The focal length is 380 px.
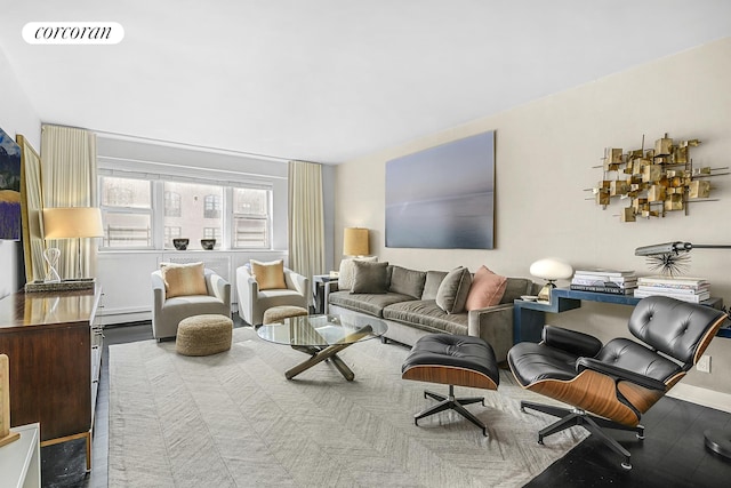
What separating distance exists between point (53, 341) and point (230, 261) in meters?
3.96

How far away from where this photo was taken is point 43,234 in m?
3.69

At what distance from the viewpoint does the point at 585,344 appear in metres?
2.47

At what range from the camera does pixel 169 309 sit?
13.3ft

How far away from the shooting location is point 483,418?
242cm

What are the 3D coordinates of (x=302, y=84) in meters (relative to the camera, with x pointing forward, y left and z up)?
(3.25, 0.54, 1.36)

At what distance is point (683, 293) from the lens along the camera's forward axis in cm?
243

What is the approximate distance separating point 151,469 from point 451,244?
3475mm

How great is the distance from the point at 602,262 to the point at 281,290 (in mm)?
3628

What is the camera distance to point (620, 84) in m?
3.02

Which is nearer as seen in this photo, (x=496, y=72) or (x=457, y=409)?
(x=457, y=409)

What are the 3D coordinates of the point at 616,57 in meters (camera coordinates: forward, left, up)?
(2.80, -1.83, 1.36)

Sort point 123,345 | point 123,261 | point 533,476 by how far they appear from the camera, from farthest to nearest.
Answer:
point 123,261 → point 123,345 → point 533,476

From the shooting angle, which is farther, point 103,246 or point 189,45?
point 103,246

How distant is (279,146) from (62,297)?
3.32 metres

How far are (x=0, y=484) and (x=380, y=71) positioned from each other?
3041 millimetres

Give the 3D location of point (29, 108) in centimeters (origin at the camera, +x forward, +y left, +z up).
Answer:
(368, 324, 131)

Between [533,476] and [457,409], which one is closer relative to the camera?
[533,476]

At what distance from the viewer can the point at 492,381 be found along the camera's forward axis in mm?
2150

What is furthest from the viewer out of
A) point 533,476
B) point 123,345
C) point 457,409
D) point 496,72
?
point 123,345

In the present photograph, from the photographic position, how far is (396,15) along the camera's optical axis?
2275 millimetres

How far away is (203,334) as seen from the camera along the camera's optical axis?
3574mm

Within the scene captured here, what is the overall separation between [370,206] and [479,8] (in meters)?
3.74
